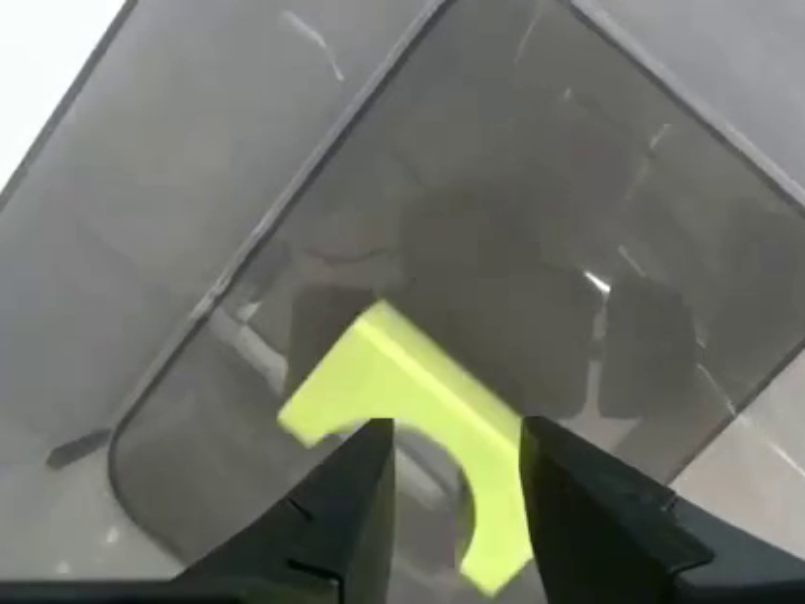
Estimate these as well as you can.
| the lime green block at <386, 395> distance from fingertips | 1.1 in |
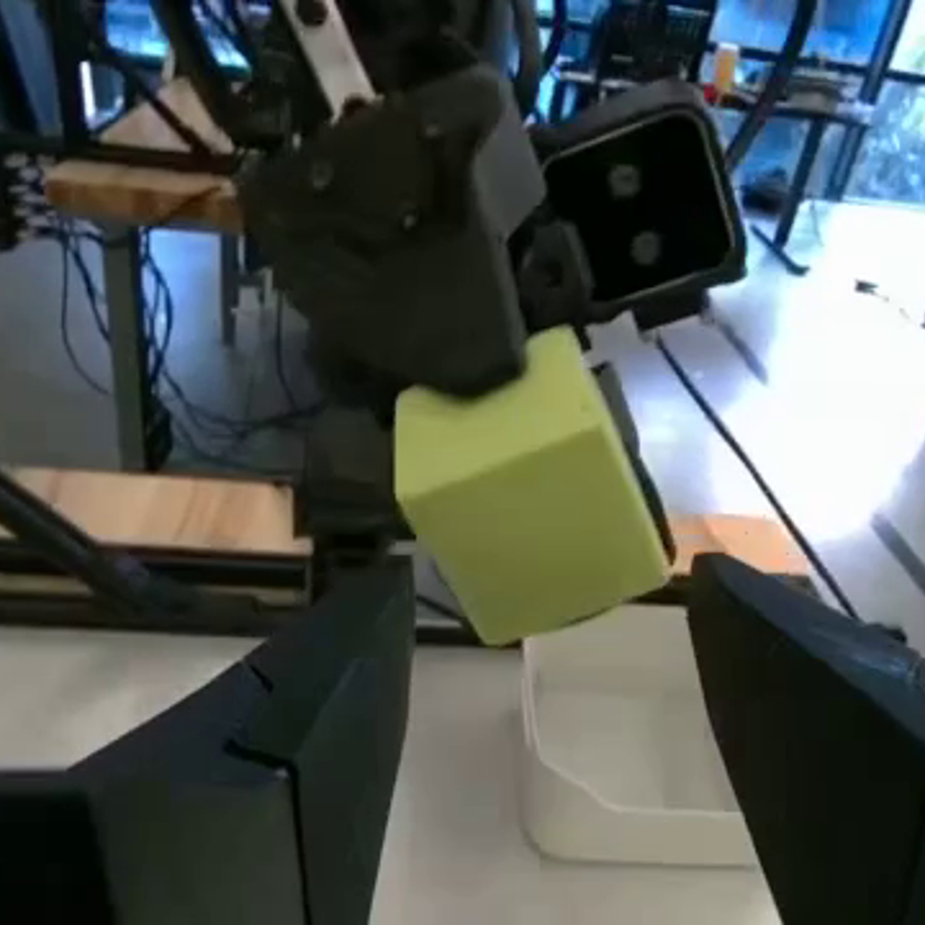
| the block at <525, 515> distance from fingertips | 0.5 in |
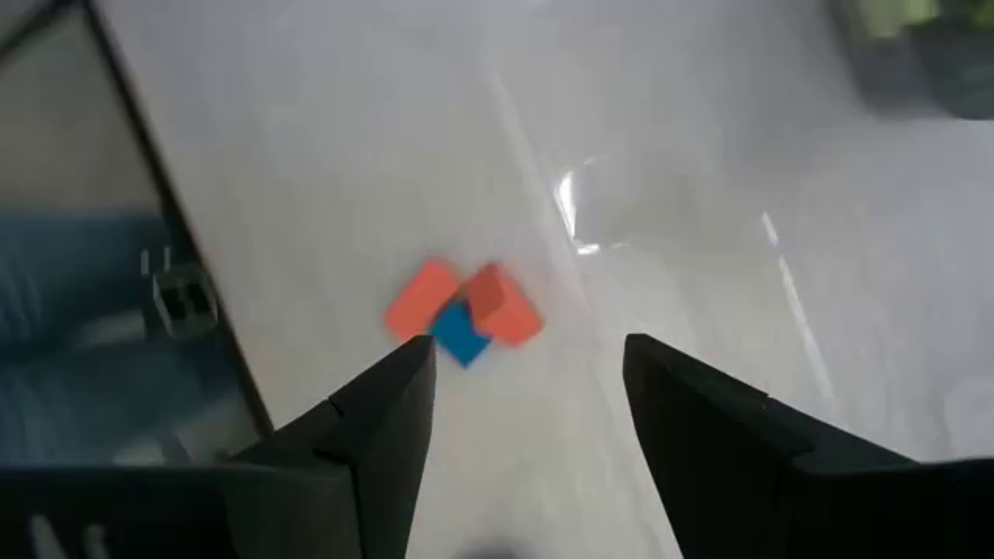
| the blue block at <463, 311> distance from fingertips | 9.7 in |
